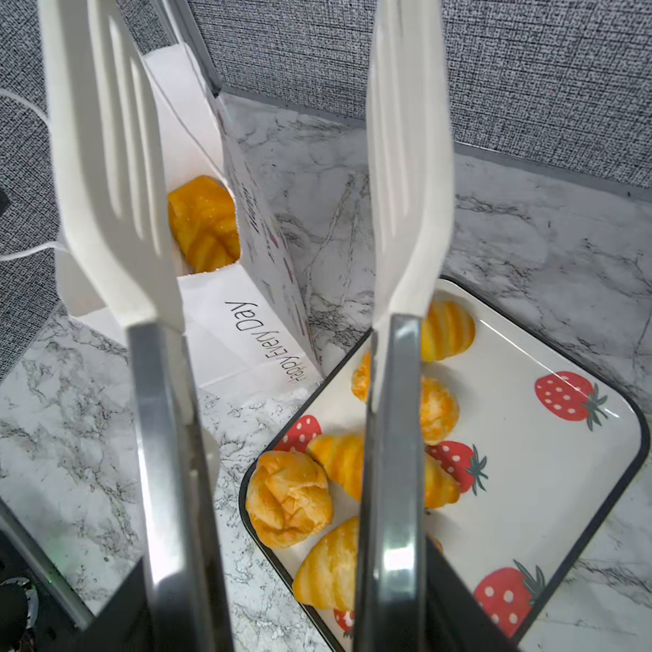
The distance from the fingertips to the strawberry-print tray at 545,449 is 370 millimetres.
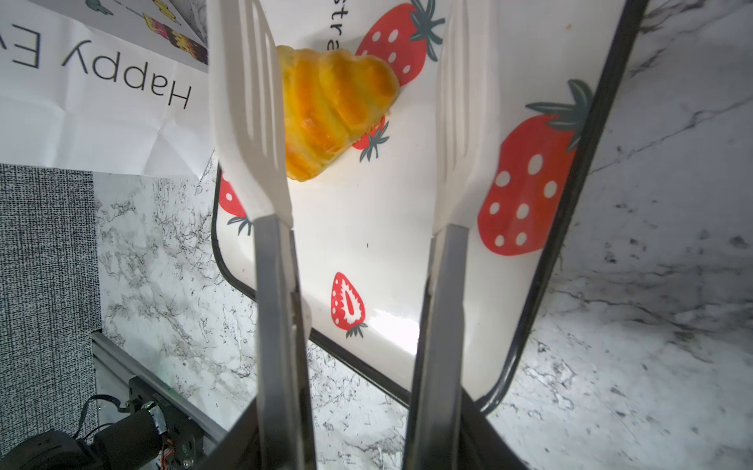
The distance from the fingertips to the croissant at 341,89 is 138 millimetres.
